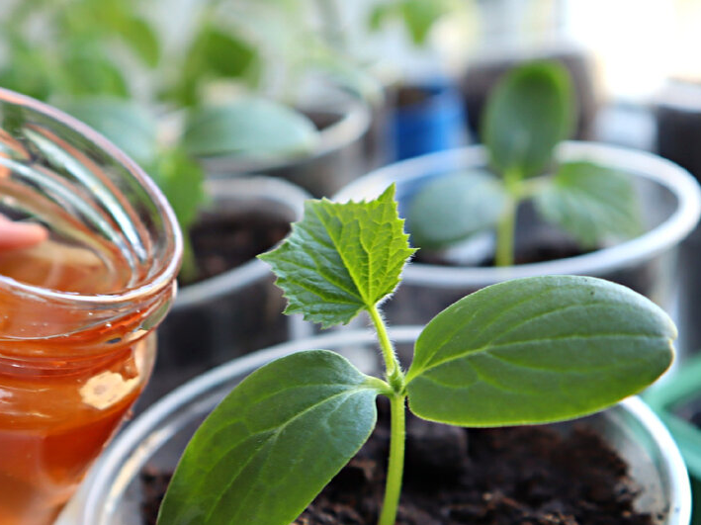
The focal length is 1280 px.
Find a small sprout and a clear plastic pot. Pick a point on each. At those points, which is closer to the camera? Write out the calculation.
Small sprout: at (441, 379), depth ~ 18.9 cm
Clear plastic pot: at (606, 262), depth ~ 29.4 cm
Compare the depths: 18.9 < 29.4
Closer: small sprout
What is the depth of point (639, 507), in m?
0.22
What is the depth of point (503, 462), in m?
0.24
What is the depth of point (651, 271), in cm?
30.1
